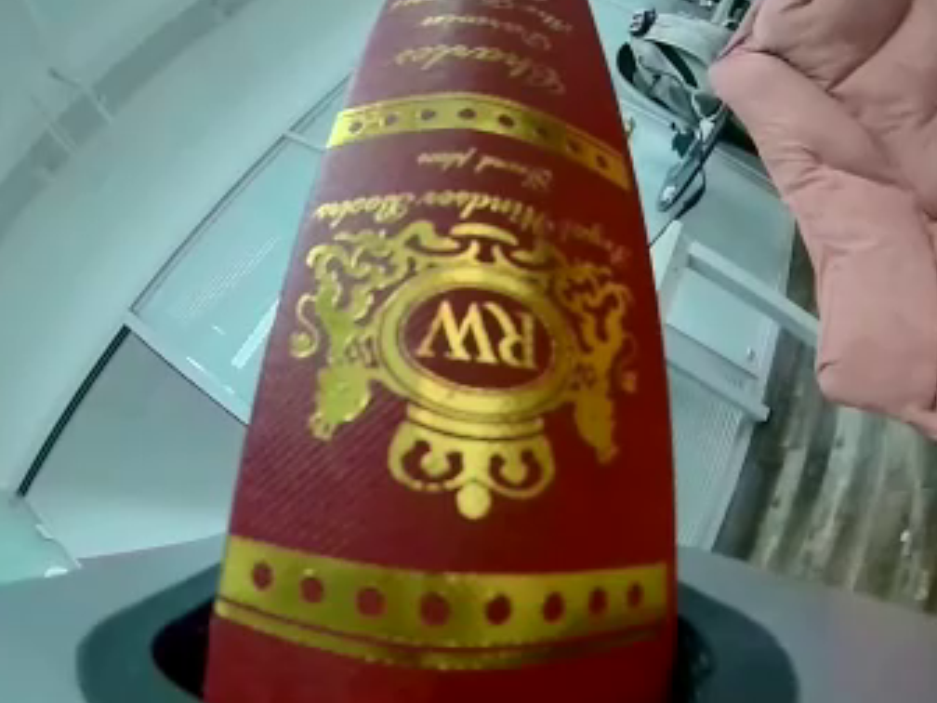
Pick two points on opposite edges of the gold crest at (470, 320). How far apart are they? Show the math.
Actual span ≈ 4.3 cm
Opposite edges: (428, 493), (494, 228)
Span in the image = √((494 - 428)² + (493 - 228)²) = 273 px
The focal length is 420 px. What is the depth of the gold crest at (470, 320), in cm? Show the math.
Depth = focal length · actual span / span in the image = 420 · 4.3 / 273 = 6.6 cm
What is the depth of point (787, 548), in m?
0.794
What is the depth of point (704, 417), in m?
1.280
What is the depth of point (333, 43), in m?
2.062
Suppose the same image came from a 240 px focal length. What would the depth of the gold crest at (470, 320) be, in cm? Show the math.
Depth = focal length · actual span / span in the image = 240 · 4.3 / 273 = 3.8 cm
